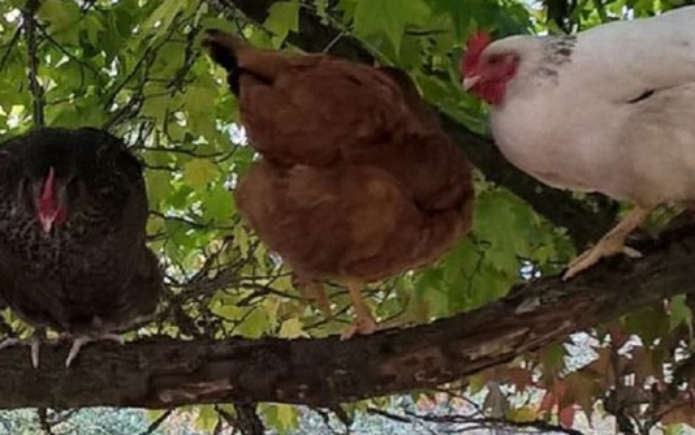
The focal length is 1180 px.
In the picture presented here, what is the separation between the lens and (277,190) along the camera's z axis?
1205 mm

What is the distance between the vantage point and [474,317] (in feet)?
3.81

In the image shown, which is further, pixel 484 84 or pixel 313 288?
pixel 313 288

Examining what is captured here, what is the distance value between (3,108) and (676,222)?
126 centimetres

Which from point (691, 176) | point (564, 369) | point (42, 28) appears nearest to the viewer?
point (691, 176)

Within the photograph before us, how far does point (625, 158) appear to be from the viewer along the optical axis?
1108 mm

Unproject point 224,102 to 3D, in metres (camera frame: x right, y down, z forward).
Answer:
(-0.22, -0.21, 2.09)

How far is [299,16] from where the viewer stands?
1516 mm

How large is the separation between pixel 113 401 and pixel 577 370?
116 cm

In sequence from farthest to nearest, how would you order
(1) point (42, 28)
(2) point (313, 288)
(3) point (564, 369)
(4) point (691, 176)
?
(3) point (564, 369), (1) point (42, 28), (2) point (313, 288), (4) point (691, 176)

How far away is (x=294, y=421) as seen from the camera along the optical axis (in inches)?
104

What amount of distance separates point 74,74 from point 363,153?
98cm

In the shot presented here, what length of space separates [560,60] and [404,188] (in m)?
0.20

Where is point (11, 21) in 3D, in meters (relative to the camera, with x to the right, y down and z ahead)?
(-0.59, -0.35, 2.03)

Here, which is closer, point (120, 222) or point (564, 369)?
point (120, 222)

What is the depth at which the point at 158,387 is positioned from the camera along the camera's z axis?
1220 millimetres

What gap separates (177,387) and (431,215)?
0.32 m

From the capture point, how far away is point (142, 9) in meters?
1.97

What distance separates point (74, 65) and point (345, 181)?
93 centimetres

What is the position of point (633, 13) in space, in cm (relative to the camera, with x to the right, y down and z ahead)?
(44, -32, 190)

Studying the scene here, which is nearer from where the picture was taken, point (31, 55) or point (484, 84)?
point (484, 84)

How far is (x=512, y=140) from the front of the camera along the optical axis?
1.13m

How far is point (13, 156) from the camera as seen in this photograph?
1234mm
